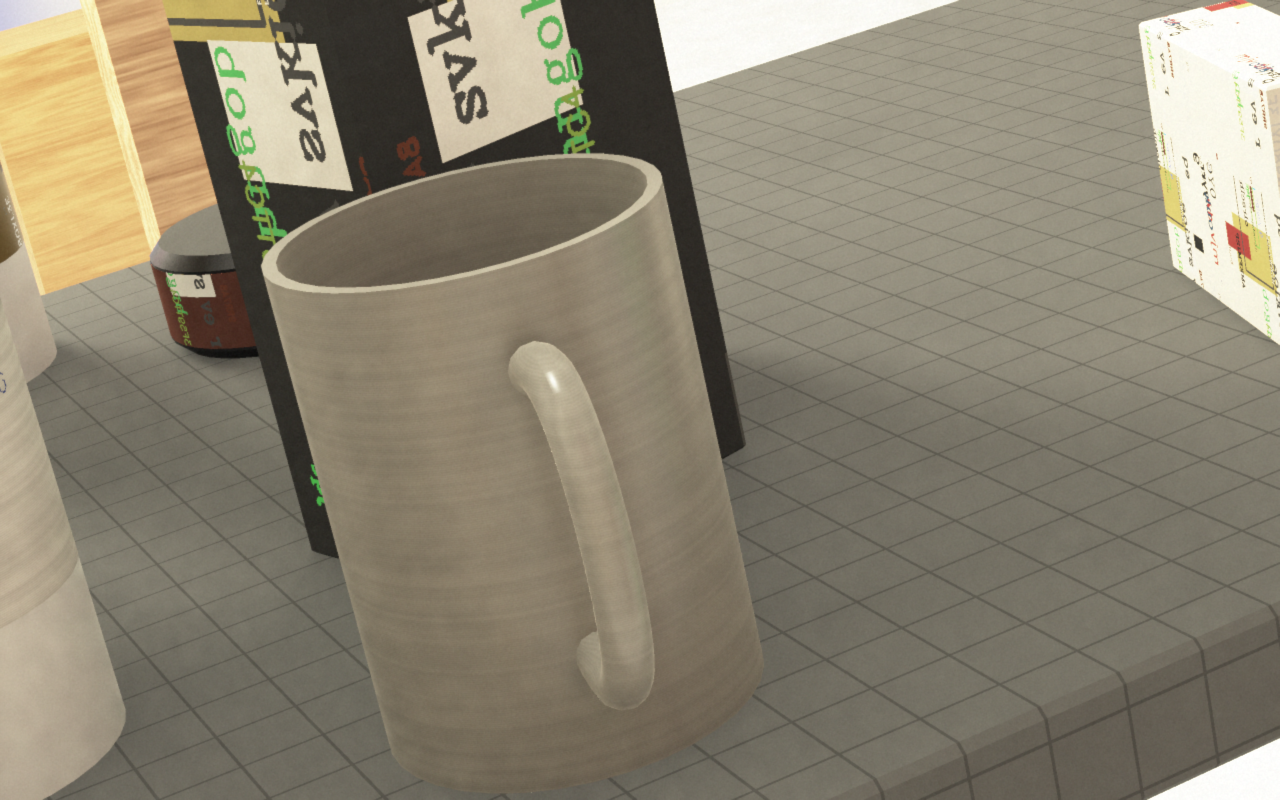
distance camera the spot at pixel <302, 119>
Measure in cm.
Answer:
Maybe 59.6 centimetres.
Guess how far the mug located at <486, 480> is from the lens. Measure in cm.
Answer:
The camera is 50.1 centimetres from the mug located at <486, 480>.
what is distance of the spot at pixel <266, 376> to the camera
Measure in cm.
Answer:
65.2 centimetres, roughly.
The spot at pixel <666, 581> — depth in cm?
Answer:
Roughly 51.9 centimetres.
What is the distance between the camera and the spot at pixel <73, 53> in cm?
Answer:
Around 370.1 centimetres.
